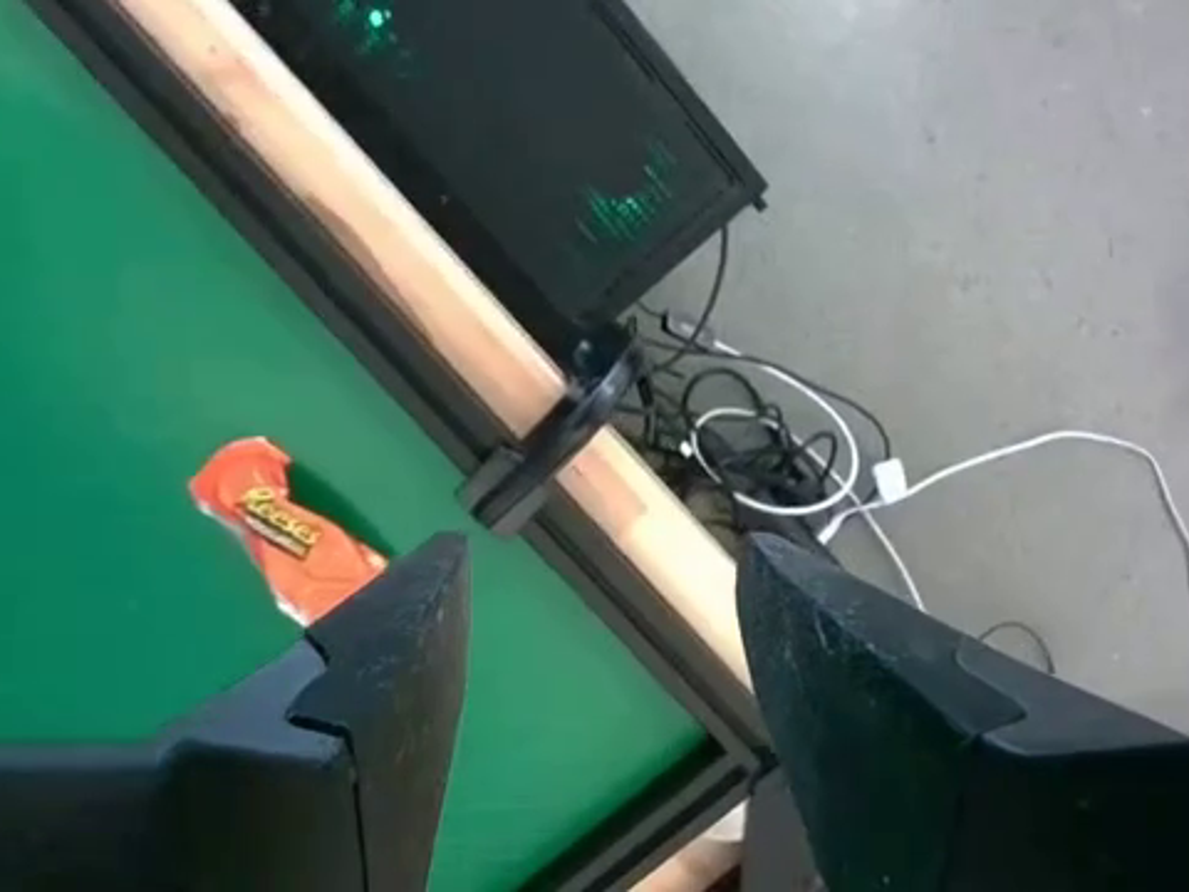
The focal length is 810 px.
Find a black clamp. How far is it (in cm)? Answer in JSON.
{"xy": [506, 486], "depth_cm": 27.1}
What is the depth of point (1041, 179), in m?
1.080
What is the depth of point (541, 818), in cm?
32.4
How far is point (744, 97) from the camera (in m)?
1.058
